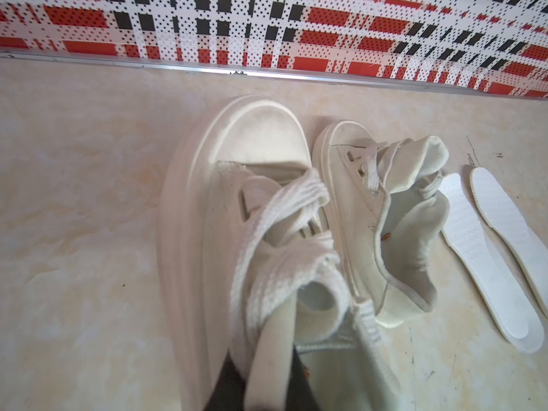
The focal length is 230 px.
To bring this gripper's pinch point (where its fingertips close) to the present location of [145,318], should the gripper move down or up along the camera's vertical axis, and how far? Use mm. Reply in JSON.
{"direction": "down", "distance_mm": 56}

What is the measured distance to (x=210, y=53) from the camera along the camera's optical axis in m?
0.381

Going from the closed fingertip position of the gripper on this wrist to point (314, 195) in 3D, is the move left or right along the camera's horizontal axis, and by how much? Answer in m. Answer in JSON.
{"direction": "right", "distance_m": 0.025}

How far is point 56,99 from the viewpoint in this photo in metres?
0.276

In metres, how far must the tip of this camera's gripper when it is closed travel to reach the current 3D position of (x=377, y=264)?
0.163

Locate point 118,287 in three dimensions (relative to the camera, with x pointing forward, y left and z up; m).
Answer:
(0.226, 0.159, -0.078)

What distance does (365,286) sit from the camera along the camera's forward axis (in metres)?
0.234

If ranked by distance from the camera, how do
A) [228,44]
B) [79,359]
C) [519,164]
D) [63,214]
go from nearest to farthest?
[79,359] < [63,214] < [228,44] < [519,164]

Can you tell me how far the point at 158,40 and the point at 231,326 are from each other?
1.371 feet

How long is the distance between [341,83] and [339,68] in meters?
0.048

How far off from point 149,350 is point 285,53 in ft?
1.490

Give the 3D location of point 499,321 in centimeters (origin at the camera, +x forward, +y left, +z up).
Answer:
(32.4, -29.5, -14.3)

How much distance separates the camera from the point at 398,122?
1.393ft

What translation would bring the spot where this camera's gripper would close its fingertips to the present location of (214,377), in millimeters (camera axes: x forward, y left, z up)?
(7, 21, -23)

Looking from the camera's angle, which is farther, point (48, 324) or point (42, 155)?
point (42, 155)

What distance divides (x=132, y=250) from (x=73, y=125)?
17.2 cm

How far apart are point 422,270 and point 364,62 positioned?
395 millimetres

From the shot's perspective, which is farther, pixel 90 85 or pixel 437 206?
pixel 90 85

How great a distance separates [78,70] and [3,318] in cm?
29.0

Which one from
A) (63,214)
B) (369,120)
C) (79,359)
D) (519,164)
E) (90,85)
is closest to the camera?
(79,359)

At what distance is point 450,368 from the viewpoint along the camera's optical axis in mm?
291

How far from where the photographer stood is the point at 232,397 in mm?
59

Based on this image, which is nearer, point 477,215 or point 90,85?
point 90,85

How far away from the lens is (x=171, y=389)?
21.0cm

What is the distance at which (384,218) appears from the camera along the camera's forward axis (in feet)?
0.714

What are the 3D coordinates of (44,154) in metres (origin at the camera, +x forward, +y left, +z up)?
(0.250, 0.267, 0.055)

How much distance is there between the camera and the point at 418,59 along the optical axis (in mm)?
483
